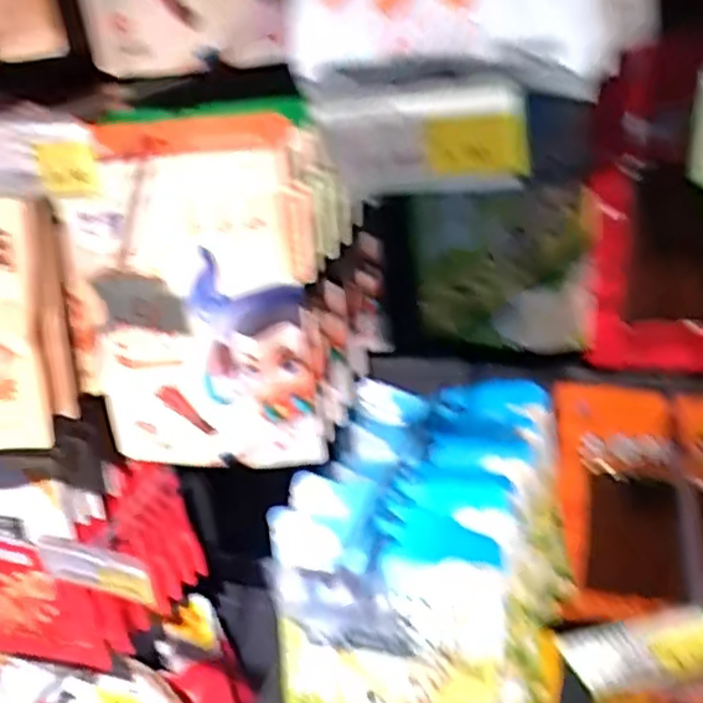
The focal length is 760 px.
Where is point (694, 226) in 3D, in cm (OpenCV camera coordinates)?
(27.1, -9.9, 60.0)

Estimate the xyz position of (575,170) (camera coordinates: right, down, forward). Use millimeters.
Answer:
(174, -140, 587)

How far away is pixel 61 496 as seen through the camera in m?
0.68

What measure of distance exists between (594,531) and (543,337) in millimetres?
231

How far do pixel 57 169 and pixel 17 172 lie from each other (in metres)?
0.02

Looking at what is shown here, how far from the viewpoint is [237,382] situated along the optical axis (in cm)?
53.9

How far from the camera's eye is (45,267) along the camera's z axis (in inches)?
26.55

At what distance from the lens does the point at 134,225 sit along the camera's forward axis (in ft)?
1.66

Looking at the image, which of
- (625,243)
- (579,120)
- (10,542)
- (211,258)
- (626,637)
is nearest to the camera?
(626,637)

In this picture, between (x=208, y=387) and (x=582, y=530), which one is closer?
(x=208, y=387)

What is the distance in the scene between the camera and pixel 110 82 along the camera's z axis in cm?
52.2

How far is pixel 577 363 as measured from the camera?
67.7 centimetres

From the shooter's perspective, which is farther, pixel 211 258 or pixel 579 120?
pixel 579 120

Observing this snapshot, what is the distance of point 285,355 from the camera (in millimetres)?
533

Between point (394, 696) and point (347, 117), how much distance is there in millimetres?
416

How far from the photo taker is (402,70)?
35.0 cm

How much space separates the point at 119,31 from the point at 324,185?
0.17 metres

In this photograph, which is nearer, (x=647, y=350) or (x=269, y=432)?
(x=269, y=432)

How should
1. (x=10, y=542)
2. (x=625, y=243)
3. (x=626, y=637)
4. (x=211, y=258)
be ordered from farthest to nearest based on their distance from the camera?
(x=10, y=542), (x=625, y=243), (x=211, y=258), (x=626, y=637)

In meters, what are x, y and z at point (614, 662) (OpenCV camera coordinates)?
(0.140, 0.165, 0.403)

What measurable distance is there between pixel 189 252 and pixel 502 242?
0.26m

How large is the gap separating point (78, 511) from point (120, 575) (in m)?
0.22

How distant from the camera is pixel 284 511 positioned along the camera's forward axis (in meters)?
0.57
